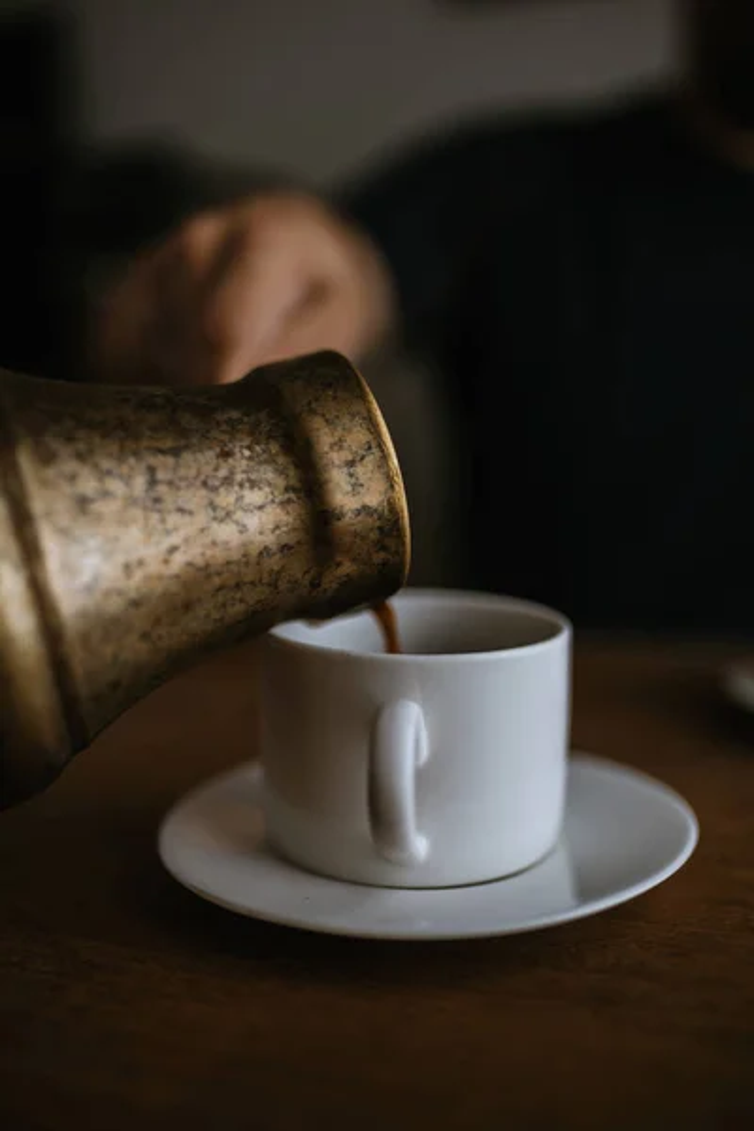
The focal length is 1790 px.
How wide must the gripper open to fit around the white coffee cup at (419, 741)?
Answer:
3.2 inches
Actual length of the white saucer at (536, 898), please.
Answer:
5.4 inches
Could you estimate how far the white coffee cup at (419, 741) is from the camera?
Answer:
17.9 inches
